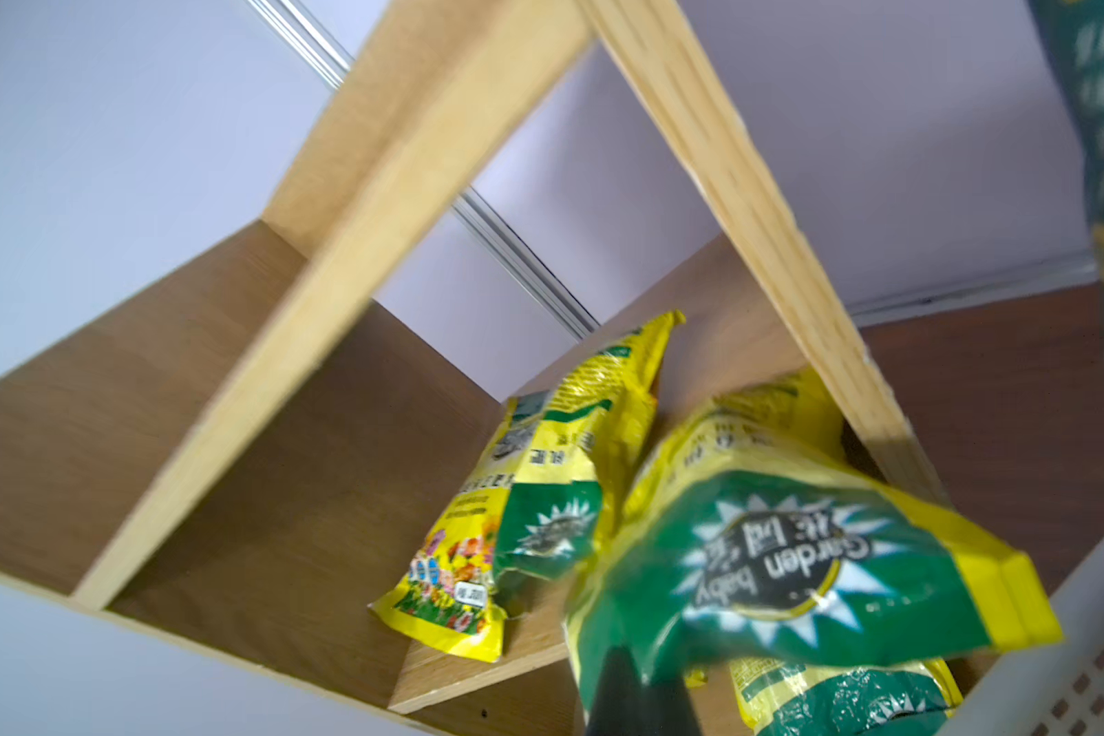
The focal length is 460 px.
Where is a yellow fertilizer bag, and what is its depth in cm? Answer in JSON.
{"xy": [526, 518], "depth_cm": 19.0}
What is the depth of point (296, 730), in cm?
50.1
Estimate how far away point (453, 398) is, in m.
0.403
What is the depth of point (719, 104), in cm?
8.1
